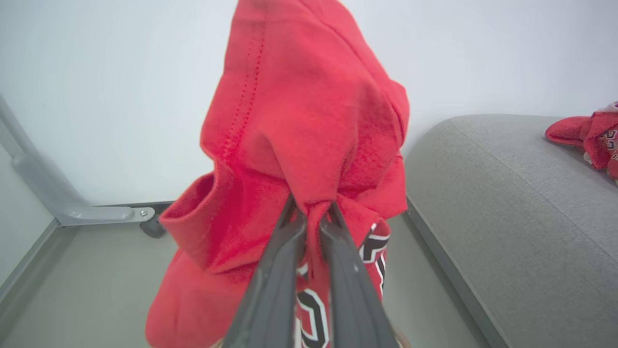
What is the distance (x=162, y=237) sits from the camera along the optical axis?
0.628m

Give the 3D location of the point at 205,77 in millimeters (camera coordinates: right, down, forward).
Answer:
(-207, -215, 461)

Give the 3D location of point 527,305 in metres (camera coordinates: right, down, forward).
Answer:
(0.349, 0.193, 0.358)

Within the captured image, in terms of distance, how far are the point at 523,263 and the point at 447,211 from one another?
0.555 feet

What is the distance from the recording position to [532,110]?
66.6cm

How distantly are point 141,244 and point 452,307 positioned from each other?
0.794 metres

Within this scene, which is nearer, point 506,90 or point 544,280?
point 544,280

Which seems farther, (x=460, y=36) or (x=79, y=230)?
(x=79, y=230)

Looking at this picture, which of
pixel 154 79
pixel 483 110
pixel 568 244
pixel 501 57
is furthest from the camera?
pixel 483 110

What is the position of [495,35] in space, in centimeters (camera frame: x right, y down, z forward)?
(41.5, -33.6, 50.2)

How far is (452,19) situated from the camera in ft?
1.536

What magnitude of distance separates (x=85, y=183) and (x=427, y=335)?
886 mm

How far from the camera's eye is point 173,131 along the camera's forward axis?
522 mm

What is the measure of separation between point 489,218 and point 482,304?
168 millimetres

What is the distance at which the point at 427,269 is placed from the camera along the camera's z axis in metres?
0.619

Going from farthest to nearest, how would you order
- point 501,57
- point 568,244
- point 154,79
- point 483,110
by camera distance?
point 483,110 > point 501,57 > point 154,79 > point 568,244

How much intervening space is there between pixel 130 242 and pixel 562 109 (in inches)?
51.82

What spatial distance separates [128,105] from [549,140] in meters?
0.855

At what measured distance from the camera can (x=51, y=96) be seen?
42.2 centimetres

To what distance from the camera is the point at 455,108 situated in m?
0.618

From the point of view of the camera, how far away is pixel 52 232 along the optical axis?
1.739 ft

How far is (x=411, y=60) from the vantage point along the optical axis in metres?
0.514
